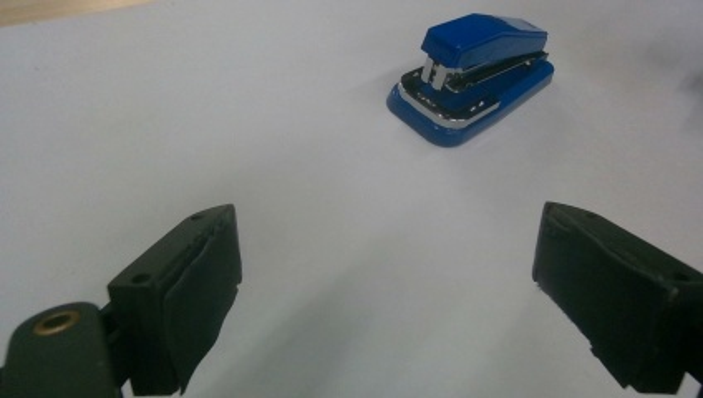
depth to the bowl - not found
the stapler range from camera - 22 cm
